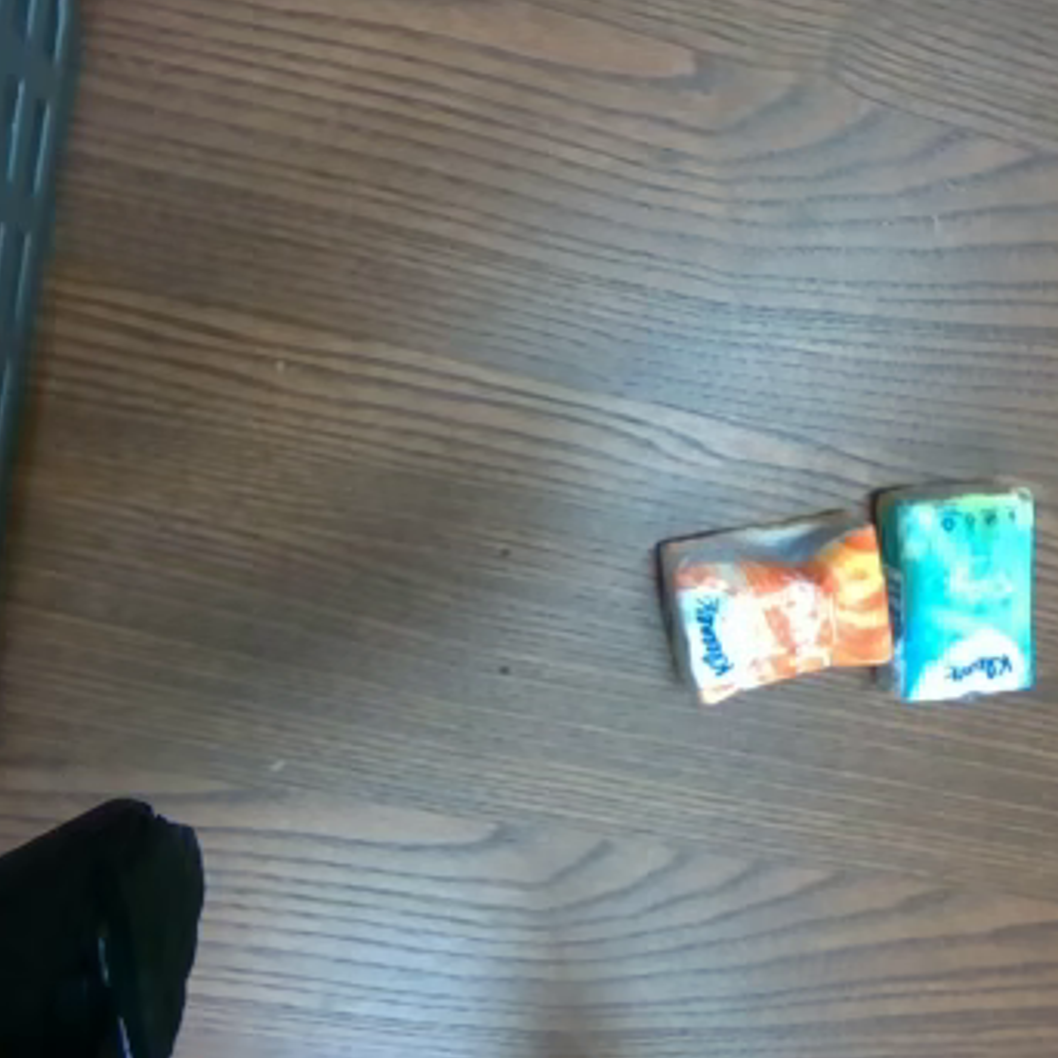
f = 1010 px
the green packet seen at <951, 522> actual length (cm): 8
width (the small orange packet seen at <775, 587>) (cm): 7
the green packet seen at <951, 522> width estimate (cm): 5
